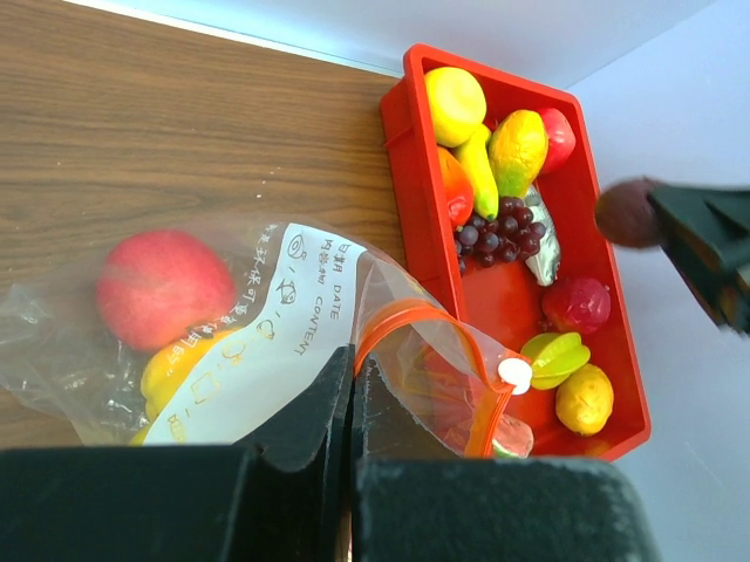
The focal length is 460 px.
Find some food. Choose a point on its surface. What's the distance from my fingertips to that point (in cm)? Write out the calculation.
Where the fingertips would meet: at (357, 360), depth ≈ 14.8 cm
Food: at (457, 100), depth ≈ 42.4 cm
Ahead = object depth - fingertip depth = 42.4 - 14.8 = 27.6 cm
Right of the fingertips ≈ 7.8 cm
Down from the fingertips ≈ -19.6 cm
Total distance = √(ahead² + right² + down²) = √(27.6² + 7.8² + (-19.6)²) = 34.7 cm
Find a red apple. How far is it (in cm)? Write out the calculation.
Position in the image: (165, 283)
Opposite edges: (102, 315), (216, 254)
Span in pixels = √((216 - 102)² + (315 - 254)²) = 129 px
Real span ≈ 7.7 cm
Depth = focal length × real span / span in pixels = 460 × 7.7 / 129 = 27.5 cm
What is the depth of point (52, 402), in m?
0.274
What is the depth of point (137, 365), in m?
0.275
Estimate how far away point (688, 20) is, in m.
0.552
